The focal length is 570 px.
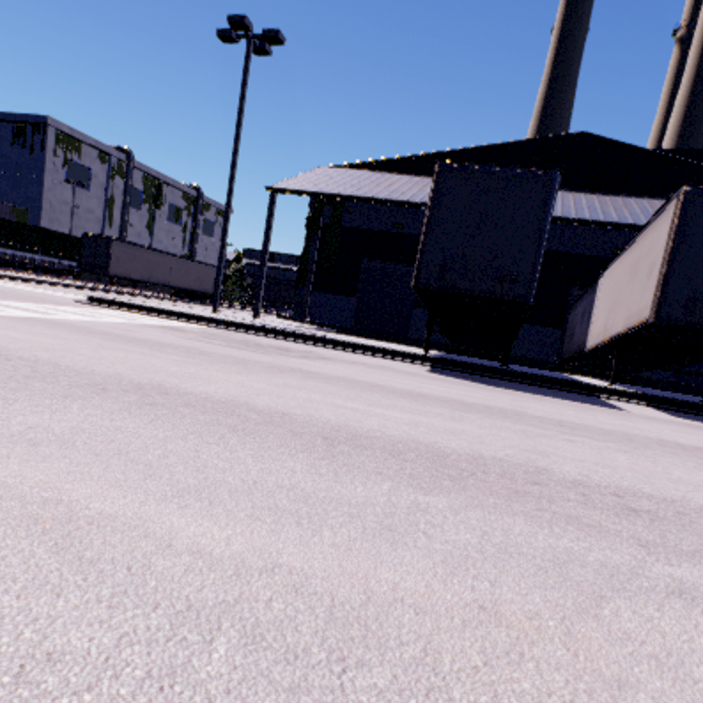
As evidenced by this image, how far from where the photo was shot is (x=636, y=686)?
147 cm

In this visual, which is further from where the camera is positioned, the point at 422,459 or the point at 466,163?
the point at 466,163

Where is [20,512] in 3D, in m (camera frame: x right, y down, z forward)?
(-1.14, 0.56, 1.83)

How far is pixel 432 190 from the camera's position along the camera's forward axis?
1333 cm

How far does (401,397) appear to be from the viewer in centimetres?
709

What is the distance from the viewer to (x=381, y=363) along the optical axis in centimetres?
1284

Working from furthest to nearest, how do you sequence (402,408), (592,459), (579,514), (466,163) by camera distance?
(466,163) > (402,408) > (592,459) > (579,514)

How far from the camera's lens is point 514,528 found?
8.68ft

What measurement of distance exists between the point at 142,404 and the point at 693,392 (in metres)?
27.8

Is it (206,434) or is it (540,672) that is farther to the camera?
(206,434)

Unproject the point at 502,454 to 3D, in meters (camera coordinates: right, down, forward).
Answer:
(1.17, 0.83, 4.47)

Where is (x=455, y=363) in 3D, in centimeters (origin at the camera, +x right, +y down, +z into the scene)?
(267, 39, 1496)

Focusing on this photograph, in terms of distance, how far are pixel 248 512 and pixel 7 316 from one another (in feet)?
28.4

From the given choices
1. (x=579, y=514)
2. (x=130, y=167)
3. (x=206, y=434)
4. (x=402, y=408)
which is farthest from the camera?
(x=130, y=167)

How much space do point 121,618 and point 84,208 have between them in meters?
72.8

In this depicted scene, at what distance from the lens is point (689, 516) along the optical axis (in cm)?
351

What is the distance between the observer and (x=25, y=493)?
2005 millimetres

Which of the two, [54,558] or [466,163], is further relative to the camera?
[466,163]

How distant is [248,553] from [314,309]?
28.7m

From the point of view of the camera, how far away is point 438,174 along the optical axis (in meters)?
13.3

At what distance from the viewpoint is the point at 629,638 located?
5.72 ft

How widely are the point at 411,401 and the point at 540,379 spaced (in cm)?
853

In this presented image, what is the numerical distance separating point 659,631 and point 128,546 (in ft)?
5.77
